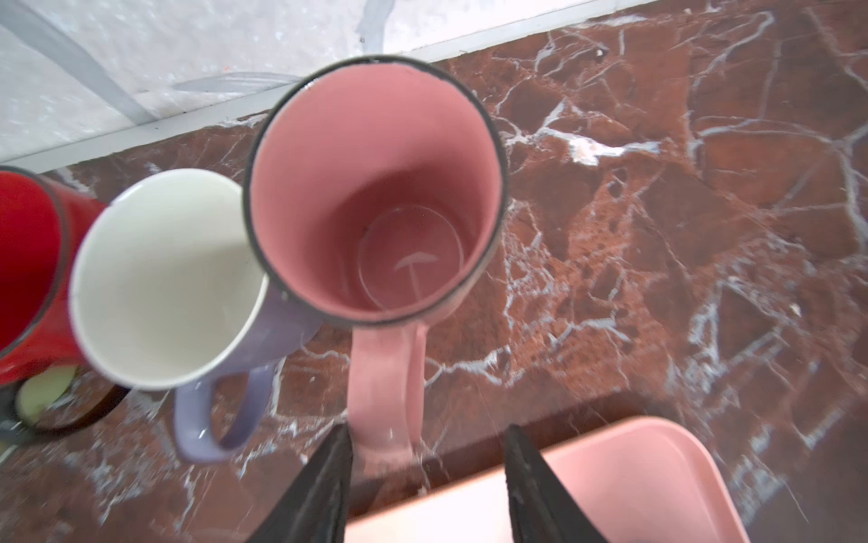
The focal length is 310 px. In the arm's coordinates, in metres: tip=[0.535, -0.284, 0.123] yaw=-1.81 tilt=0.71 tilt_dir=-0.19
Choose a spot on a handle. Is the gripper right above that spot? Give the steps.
Handle: at (387, 355)
Where the gripper would land: (436, 398)
Offset right in the picture ≈ -0.013 m
Offset up in the picture ≈ 0.026 m
Picture right, in the arm's axes = (cos(yaw), sin(yaw)) = (cos(-1.81), sin(-1.81)) = (-0.237, -0.972)
Picture up, in the arm's axes = (-sin(yaw), cos(yaw)) = (0.972, -0.237)
Move = offset right × picture right + offset up × picture up = -0.013 × (-0.237, -0.972) + 0.026 × (0.972, -0.237) = (0.028, 0.006) m
Goal = tip + move = (0.535, -0.284) + (0.028, 0.006) = (0.563, -0.278) m
Length of the move = √(0.028² + 0.006²) = 0.029 m
Lined up (within 0.02 m)? 0.029 ≥ 0.02, so no
